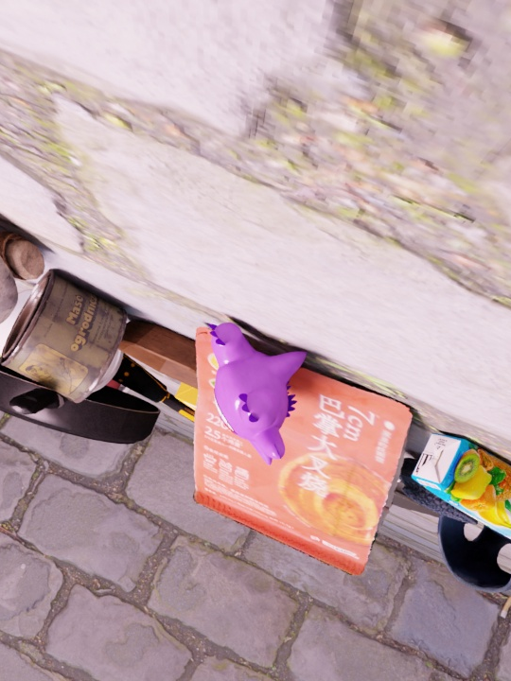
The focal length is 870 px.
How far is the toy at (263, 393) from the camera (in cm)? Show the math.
Endpoints: (212, 326), (270, 463)
Actual span ≈ 10.0 cm
Span in pixels = √((270 − 212)² + (463 − 326)²) = 149 px
Depth = focal length × actual span ÷ span in pixels = 870 × 10.0 ÷ 149 = 58.4 cm
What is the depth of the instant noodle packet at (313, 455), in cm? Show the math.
Endpoints: (194, 415), (393, 493)
Actual span ≈ 16.8 cm
Span in pixels = √((393 − 194)² + (493 − 415)²) = 214 px
Depth = focal length × actual span ÷ span in pixels = 870 × 16.8 ÷ 214 = 68.3 cm
